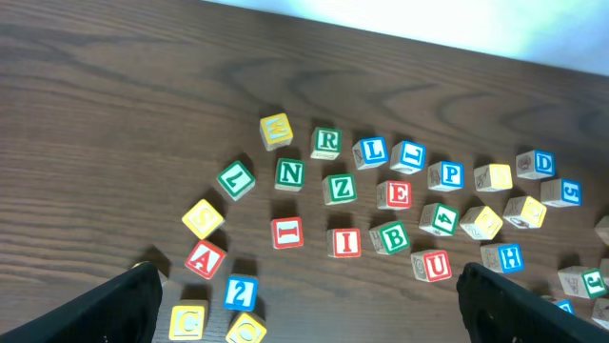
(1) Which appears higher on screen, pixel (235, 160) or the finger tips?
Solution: Pixel (235, 160)
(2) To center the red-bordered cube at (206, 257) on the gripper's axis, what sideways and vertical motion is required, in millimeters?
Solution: 99 mm to the left and 138 mm down
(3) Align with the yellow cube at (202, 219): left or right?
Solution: Left
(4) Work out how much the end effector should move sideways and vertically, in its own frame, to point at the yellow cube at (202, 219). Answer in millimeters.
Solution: 105 mm to the left and 108 mm down
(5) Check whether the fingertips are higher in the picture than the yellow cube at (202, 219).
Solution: No
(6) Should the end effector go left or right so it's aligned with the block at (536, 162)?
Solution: Right
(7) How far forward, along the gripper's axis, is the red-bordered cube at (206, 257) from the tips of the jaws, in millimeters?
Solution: 166 mm
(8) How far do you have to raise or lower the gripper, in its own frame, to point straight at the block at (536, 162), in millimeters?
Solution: 93 mm down
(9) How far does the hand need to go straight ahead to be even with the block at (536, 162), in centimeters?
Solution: 29.5 cm
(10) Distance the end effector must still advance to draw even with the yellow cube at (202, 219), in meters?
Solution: 0.188 m
